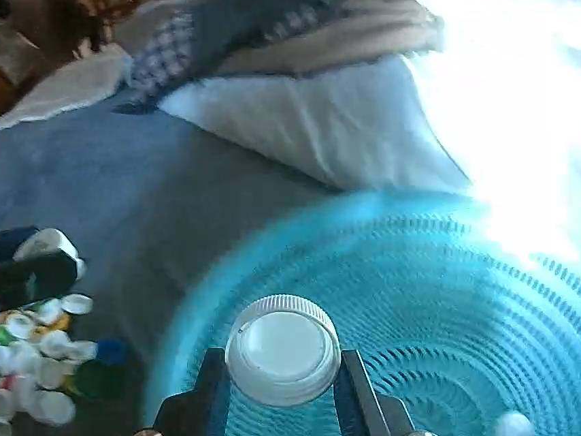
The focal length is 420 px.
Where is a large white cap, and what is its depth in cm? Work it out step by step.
Position in the image: (283, 351)
Edges: (267, 297), (298, 405)
Span in the image = sqrt((298 - 267)^2 + (405 - 297)^2) = 112 px
Real span: about 3.2 cm
Distance from the camera = focal length * real span / span in the image = 420 * 3.2 / 112 = 12.0 cm
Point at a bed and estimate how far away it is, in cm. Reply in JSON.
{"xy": [67, 191], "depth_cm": 66.0}
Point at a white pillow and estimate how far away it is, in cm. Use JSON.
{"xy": [319, 123], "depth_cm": 62.9}
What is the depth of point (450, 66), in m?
0.630
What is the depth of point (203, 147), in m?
0.707
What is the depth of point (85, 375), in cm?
36.7
